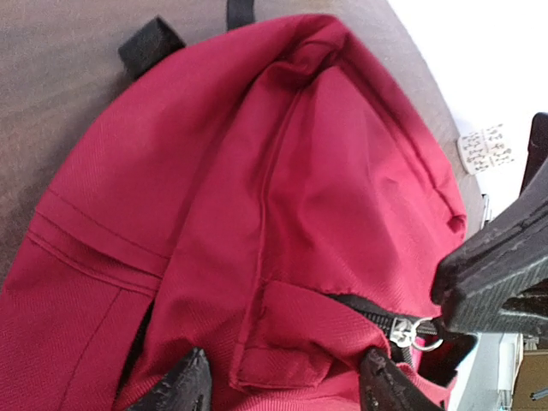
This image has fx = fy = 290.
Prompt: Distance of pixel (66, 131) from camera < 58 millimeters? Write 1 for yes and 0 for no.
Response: 0

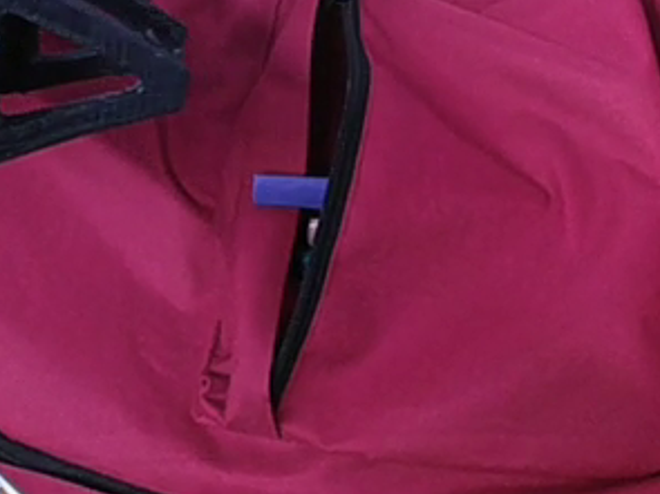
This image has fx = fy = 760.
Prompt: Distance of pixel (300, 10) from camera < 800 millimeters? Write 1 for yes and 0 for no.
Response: 1

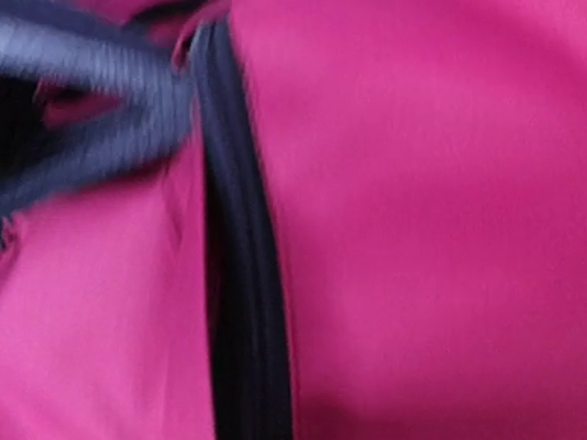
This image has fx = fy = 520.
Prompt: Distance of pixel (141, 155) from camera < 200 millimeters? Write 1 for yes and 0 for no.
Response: 1

